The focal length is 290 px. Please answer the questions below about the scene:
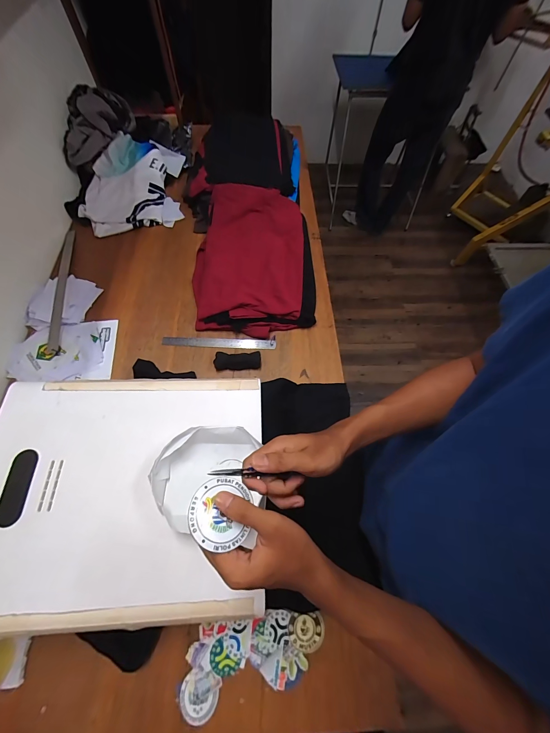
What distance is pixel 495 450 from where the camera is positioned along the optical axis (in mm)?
291

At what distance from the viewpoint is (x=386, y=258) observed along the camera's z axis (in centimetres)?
212.7

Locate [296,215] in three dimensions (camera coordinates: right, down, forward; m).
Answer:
(0.077, -0.531, 1.012)

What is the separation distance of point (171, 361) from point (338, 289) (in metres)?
1.449

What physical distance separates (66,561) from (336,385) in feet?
2.133

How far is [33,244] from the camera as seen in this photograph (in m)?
1.037

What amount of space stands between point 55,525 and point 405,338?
185.4 centimetres

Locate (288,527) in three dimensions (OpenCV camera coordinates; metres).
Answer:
(0.013, 0.161, 0.289)

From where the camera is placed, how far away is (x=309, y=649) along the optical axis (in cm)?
54.0

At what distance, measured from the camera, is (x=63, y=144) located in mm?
1021

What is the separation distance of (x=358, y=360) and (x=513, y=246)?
4.342ft

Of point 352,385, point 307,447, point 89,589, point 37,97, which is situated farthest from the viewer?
point 352,385

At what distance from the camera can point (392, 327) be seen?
185.7 centimetres

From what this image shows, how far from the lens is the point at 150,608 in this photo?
17.19 inches

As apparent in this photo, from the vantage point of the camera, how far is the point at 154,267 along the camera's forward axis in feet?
3.117

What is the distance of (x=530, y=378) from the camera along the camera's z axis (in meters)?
0.269

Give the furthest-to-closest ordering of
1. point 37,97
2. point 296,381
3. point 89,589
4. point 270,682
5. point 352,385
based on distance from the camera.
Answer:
point 352,385
point 37,97
point 296,381
point 270,682
point 89,589

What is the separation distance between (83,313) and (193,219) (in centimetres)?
50.6

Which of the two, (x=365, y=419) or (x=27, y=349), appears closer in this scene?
(x=365, y=419)

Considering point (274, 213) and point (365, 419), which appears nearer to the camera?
point (365, 419)

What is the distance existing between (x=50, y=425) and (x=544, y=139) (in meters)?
2.387

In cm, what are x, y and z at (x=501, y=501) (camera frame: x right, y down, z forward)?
(22.0, 13.1, 28.0)
